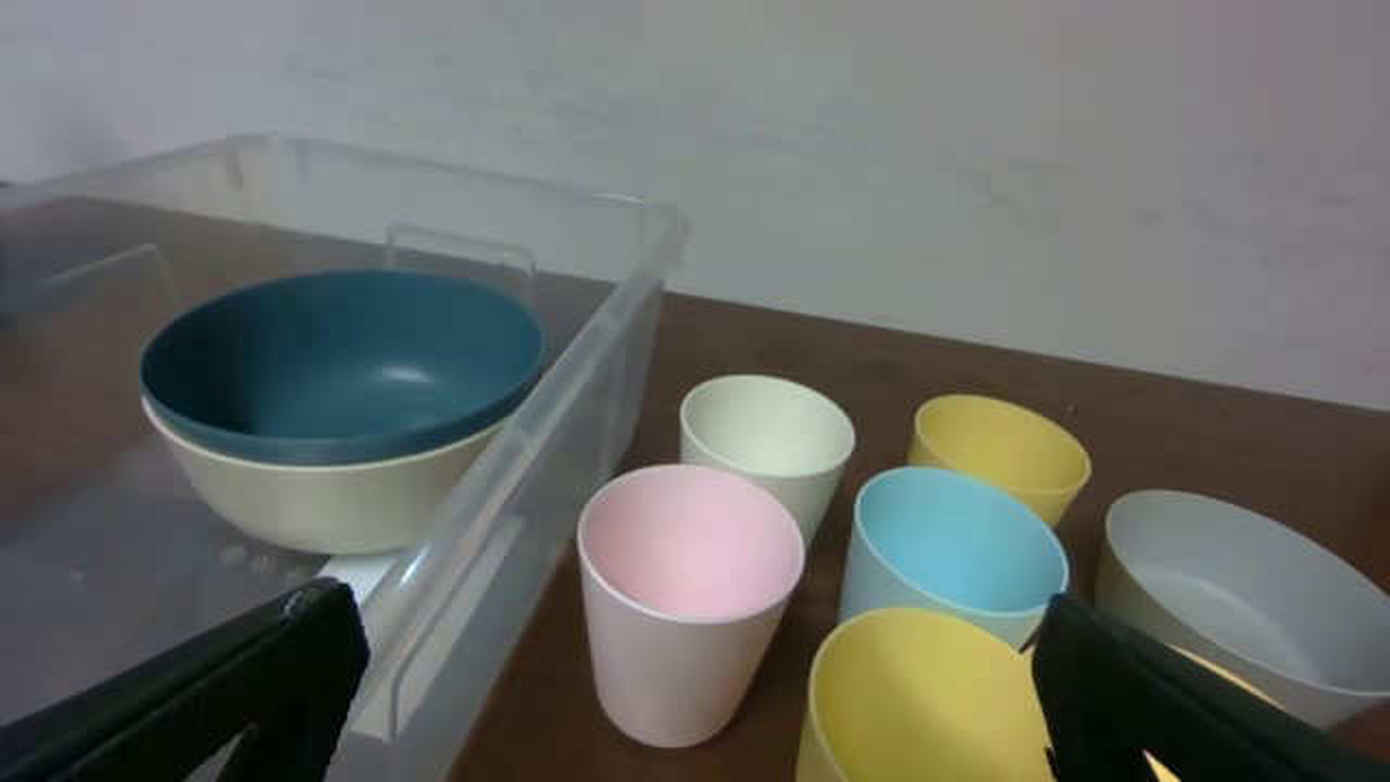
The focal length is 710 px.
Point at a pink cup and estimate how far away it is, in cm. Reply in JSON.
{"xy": [691, 552], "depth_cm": 28.3}
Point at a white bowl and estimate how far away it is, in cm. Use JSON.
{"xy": [1212, 576], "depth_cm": 36.6}
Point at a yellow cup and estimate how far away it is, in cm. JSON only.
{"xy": [982, 437], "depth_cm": 35.1}
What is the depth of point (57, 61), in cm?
61.1
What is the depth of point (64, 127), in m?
0.641
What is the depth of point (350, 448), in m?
0.258
